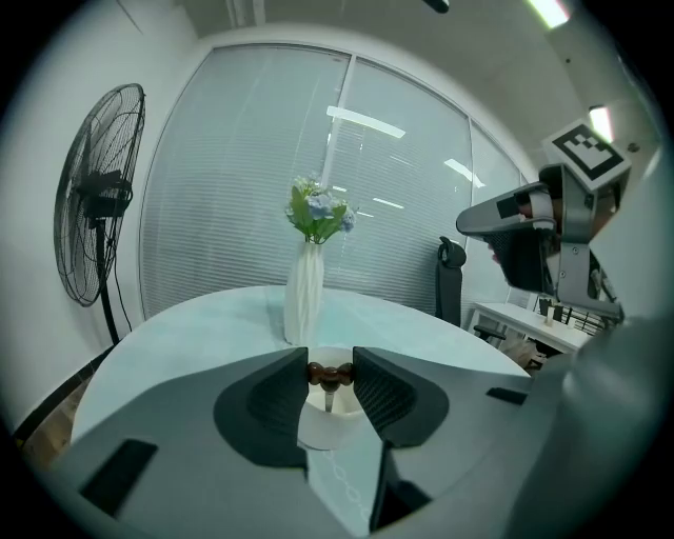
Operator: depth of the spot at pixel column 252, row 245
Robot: I'd estimate 0.737 metres.
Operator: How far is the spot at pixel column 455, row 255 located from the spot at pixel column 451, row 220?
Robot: ~0.306 metres
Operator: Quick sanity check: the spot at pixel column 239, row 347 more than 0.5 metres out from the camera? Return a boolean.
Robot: false
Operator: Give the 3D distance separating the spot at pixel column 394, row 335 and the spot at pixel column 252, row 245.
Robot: About 0.735 metres apart.
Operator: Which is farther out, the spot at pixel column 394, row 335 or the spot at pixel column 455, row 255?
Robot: The spot at pixel column 455, row 255 is the farther one.
